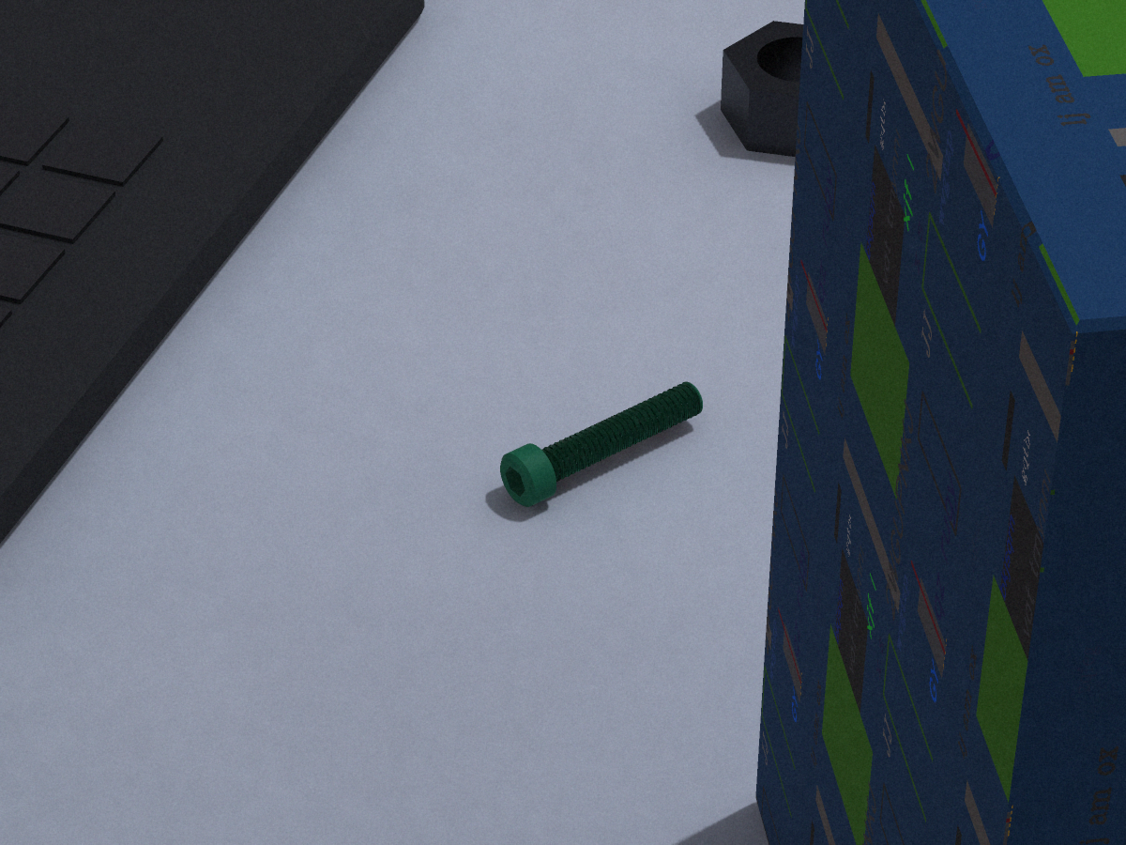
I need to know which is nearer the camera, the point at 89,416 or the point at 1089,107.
point at 1089,107
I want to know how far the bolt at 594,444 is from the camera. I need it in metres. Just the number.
0.482
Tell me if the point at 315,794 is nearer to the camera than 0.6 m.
Yes.
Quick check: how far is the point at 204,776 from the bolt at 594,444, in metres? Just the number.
0.090
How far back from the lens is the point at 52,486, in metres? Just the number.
0.483
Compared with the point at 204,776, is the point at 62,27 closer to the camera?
No.
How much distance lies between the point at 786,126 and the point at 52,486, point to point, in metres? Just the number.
0.159
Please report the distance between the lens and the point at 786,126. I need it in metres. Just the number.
0.557
